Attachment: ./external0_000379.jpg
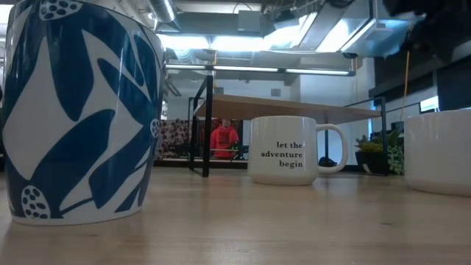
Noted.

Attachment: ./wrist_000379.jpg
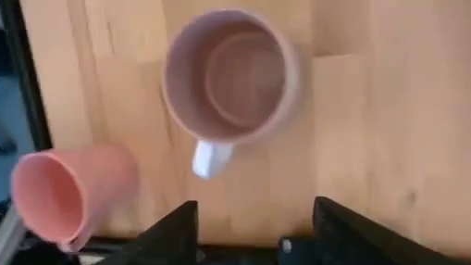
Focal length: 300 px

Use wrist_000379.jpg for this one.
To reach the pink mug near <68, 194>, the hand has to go left.
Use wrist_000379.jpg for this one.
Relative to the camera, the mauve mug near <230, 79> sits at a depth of 28.4 centimetres.
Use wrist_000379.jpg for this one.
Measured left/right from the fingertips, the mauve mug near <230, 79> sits 0.5 centimetres left.
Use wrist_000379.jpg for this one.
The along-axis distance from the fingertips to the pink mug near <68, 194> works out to 17.4 centimetres.
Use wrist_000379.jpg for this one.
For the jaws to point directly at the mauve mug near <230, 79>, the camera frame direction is up.
